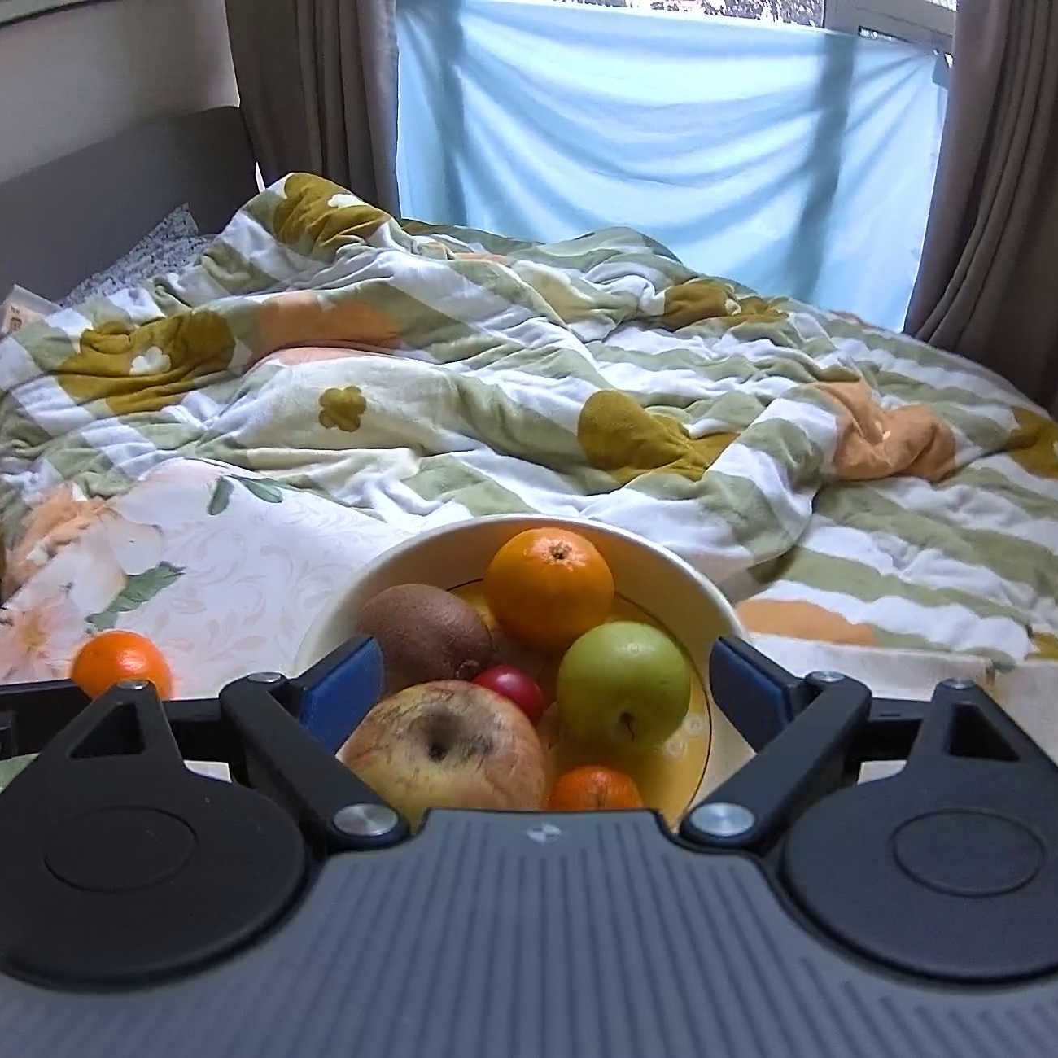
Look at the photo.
So how far is the large green apple located at (x=621, y=684) from the pale blue sheet located at (x=775, y=155)? In centimeters, please. Tell me briefly.
Answer: Approximately 130.6 centimetres.
Before the grasp: does the large green apple located at (x=621, y=684) fit within a 4 centimetres grip aperture? Reply YES or NO.
Answer: NO
Find the depth of the pale blue sheet. In centimeters, please. Tell me briefly.
Answer: I'd estimate 110.7 centimetres.
